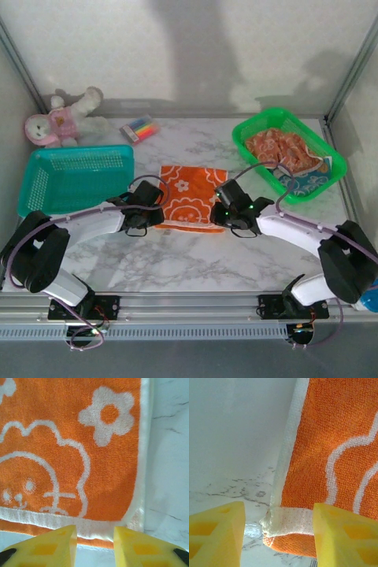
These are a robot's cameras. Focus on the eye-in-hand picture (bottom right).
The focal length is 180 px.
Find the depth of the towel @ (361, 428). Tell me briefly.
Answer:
Depth: 0.113 metres.
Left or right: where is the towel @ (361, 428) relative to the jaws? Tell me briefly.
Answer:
The answer is right.
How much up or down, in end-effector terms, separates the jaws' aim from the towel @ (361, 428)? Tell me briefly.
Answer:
About 0.032 metres up.
